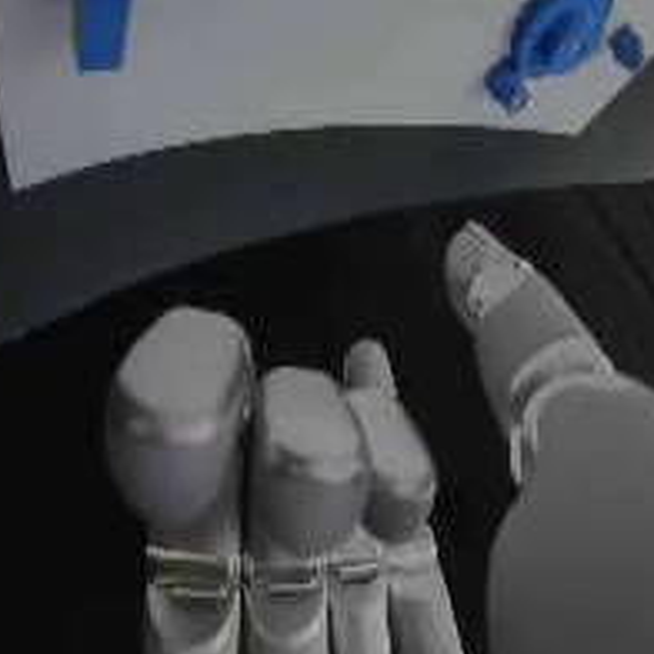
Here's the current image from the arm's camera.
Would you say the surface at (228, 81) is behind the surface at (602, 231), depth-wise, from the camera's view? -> no
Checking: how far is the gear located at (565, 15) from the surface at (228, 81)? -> ~15.8 cm
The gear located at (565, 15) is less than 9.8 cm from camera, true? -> no
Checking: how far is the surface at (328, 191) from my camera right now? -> ~28.3 cm
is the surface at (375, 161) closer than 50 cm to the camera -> yes
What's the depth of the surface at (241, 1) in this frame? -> ~14.4 cm
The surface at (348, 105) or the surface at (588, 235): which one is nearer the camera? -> the surface at (348, 105)
